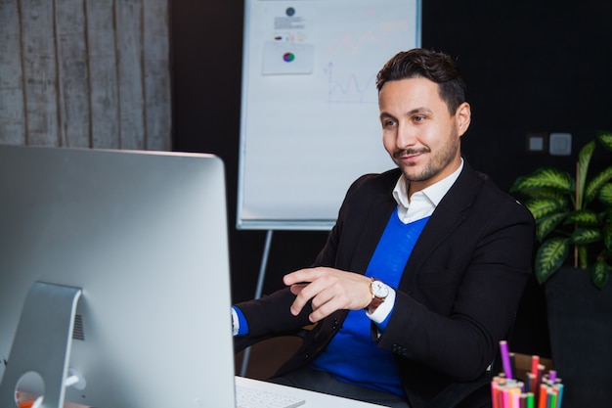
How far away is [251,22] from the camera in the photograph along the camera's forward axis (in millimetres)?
3377

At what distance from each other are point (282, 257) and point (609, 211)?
1.99m

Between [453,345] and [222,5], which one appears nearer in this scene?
[453,345]

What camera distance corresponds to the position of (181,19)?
452cm

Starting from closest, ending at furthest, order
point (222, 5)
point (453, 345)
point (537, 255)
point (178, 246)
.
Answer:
point (178, 246) < point (453, 345) < point (537, 255) < point (222, 5)

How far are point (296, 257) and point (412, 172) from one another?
100 inches

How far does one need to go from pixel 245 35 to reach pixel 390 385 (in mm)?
1989

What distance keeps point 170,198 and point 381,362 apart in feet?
3.44

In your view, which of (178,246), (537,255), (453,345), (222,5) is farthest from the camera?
(222,5)

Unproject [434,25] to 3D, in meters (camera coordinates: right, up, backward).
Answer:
(0.66, 0.92, -3.89)

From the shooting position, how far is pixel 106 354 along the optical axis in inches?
44.3

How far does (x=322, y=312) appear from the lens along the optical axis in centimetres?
136

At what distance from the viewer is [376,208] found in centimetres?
210

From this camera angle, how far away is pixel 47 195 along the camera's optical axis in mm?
1127

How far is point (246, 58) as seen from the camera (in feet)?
11.1

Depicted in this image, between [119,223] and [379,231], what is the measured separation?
1.08 metres

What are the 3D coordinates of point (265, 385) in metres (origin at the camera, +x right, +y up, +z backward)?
(-0.08, -0.37, -1.54)

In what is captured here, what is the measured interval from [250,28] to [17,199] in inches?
92.9

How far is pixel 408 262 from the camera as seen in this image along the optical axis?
1890 millimetres

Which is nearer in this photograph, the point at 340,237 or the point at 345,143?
the point at 340,237

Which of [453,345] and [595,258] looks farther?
[595,258]

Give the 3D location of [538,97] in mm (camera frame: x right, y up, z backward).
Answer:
(1157, 531, -3752)

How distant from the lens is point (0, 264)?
3.92 feet
